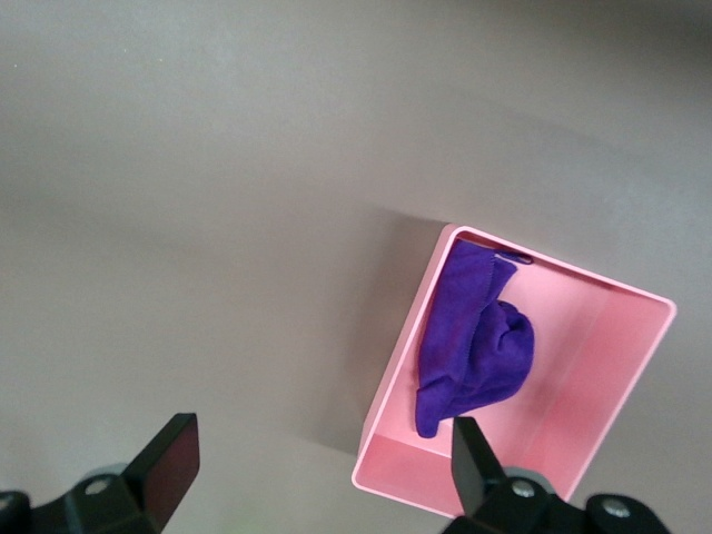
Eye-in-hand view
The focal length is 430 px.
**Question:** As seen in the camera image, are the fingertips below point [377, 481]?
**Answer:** no

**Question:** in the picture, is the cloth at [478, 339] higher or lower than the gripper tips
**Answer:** higher

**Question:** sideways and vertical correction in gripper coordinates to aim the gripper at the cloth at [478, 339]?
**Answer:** 0.156m right; 0.064m down

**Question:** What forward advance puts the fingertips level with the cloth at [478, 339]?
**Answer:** roughly 0.338m

